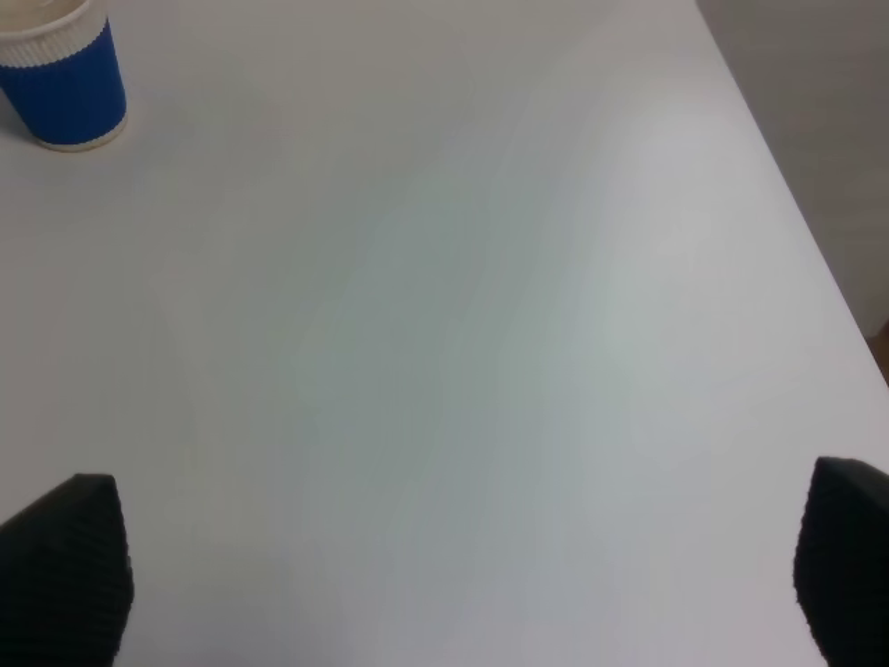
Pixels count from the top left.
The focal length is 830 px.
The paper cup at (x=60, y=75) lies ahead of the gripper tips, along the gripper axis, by 38.4 centimetres.
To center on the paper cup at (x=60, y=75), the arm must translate left.
